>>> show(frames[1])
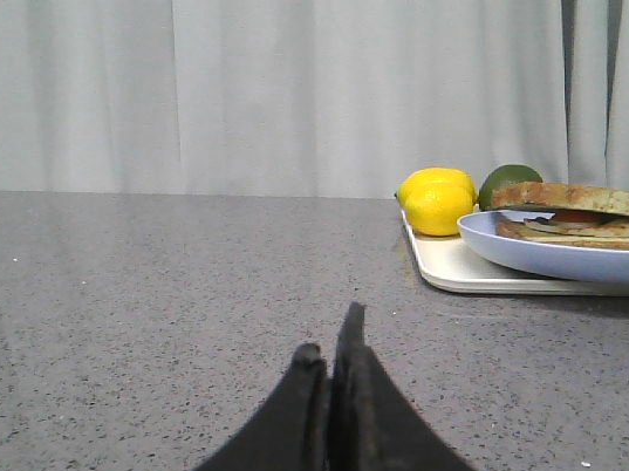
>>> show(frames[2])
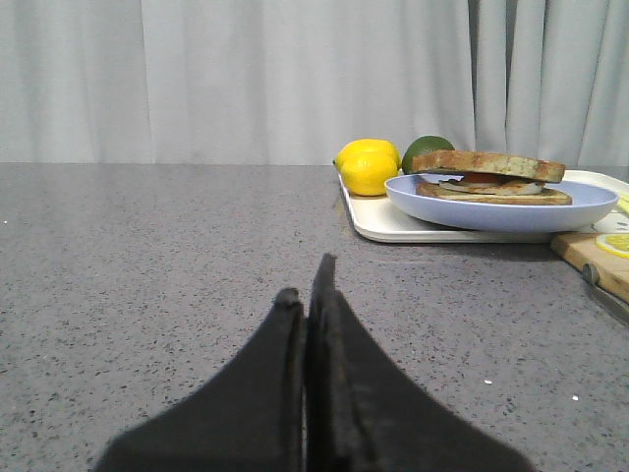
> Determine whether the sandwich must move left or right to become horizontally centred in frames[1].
Left.
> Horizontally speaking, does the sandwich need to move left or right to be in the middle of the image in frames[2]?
Left.
